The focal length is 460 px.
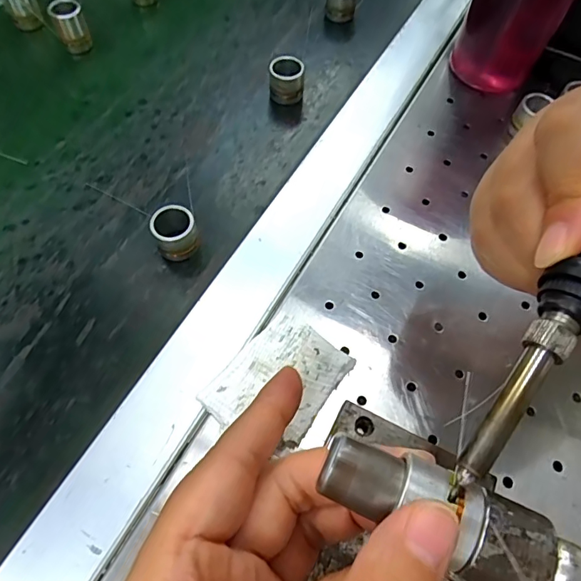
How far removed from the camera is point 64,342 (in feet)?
0.833

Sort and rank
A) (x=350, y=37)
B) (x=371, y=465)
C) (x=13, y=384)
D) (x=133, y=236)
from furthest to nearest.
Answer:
(x=350, y=37) → (x=133, y=236) → (x=13, y=384) → (x=371, y=465)

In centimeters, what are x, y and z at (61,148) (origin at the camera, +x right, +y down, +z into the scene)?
(-15.6, -9.7, 31.4)

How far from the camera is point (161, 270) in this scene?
274mm

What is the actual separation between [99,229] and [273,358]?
13.9cm

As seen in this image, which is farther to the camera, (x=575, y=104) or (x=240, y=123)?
(x=240, y=123)

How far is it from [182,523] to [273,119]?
0.280 meters

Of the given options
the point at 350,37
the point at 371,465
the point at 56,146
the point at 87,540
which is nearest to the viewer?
the point at 371,465

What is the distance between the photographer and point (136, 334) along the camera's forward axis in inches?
9.96

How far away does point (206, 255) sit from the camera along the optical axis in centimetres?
28.0

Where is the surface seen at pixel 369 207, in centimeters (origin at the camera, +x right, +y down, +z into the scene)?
(5.0, -5.3, 29.2)

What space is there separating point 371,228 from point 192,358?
133 millimetres

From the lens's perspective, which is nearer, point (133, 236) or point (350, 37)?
point (133, 236)

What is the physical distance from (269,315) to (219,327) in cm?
2.8

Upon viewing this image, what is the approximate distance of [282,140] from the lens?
0.324m

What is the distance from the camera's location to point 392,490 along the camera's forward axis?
133mm

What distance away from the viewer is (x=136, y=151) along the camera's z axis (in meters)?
0.316

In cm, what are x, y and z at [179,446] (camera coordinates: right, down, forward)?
(-5.4, 7.6, 22.6)

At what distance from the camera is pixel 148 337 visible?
25.2cm

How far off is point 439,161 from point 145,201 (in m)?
0.197

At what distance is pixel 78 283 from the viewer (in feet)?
0.878

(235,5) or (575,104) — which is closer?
(575,104)

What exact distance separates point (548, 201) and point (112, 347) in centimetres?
21.5
